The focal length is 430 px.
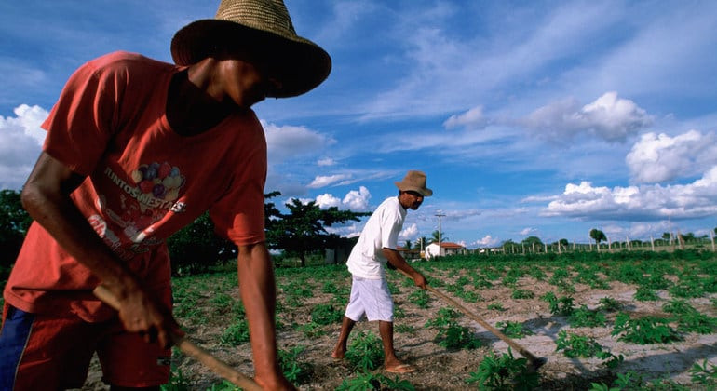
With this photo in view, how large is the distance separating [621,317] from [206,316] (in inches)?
248

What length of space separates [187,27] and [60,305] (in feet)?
3.81

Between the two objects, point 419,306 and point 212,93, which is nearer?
point 212,93

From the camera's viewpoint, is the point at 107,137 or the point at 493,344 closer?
the point at 107,137

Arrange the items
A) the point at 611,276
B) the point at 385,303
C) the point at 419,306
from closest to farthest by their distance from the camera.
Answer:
the point at 385,303 < the point at 419,306 < the point at 611,276

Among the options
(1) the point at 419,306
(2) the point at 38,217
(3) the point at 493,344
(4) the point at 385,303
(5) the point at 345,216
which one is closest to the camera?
(2) the point at 38,217

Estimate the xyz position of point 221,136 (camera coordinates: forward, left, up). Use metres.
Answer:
(1.70, 0.54, 0.23)

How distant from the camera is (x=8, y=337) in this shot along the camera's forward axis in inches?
61.9

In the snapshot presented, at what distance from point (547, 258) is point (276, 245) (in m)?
18.8

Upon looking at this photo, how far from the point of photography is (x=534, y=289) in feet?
33.8

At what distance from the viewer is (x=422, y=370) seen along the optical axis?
13.7 ft

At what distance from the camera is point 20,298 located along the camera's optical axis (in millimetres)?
1593

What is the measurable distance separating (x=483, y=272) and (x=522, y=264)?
21.7 ft

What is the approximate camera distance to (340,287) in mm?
12727

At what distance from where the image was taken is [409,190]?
450cm

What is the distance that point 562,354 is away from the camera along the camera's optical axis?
181 inches

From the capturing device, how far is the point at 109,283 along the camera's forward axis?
1.43m

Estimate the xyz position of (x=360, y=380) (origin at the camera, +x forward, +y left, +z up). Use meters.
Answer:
(3.05, -0.02, -1.31)

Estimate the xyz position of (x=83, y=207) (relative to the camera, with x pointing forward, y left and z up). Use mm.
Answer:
(1608, 1026, -43)

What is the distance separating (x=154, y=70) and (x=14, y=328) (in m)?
1.08

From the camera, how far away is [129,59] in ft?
4.87

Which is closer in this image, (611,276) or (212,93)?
(212,93)

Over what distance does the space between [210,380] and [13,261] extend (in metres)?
33.6
